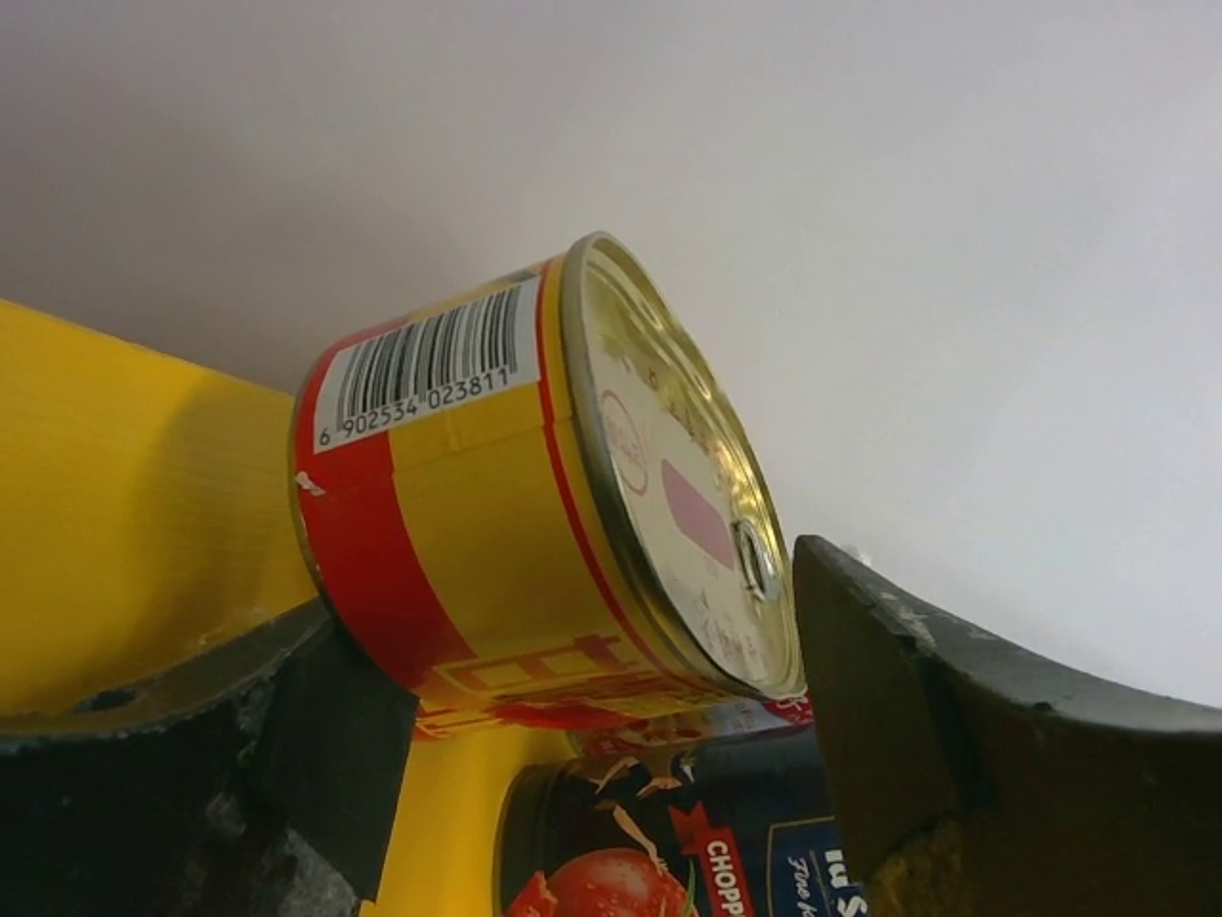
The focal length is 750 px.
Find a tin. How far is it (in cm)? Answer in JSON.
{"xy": [537, 520], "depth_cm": 9.4}
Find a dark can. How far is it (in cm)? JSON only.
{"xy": [718, 826], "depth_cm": 18.9}
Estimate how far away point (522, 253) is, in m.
0.32
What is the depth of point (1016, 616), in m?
0.47
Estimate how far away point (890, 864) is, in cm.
9.6
